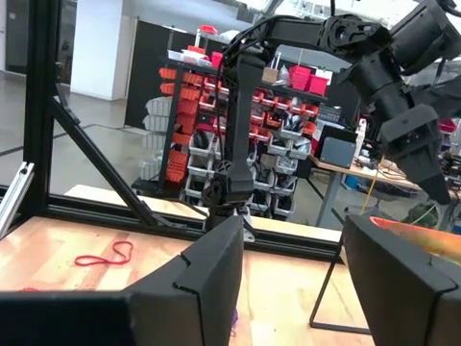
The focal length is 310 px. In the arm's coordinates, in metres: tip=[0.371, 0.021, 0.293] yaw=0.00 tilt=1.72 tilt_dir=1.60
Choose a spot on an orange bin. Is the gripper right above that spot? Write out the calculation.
Orange bin: at (448, 245)
Where the gripper would land: below the picture
Gap right in the picture ≈ 0.275 m
Gap up in the picture ≈ 0.302 m
Picture right, in the arm's axes = (cos(yaw), sin(yaw)) = (cos(0.00), sin(0.00)) = (1.000, 0.000)
Picture up, in the arm's axes = (-sin(yaw), cos(yaw)) = (0.000, 1.000)
Move = gap right × picture right + gap up × picture up = 0.275 × (1.000, 0.000) + 0.302 × (0.000, 1.000) = (0.275, 0.302) m
Goal = tip + move = (0.371, 0.021) + (0.275, 0.302) = (0.646, 0.323) m
Distance to move = √(0.275² + 0.302²) = 0.408 m
Lined up (within 0.02 m)? 0.408 ≥ 0.02, so no
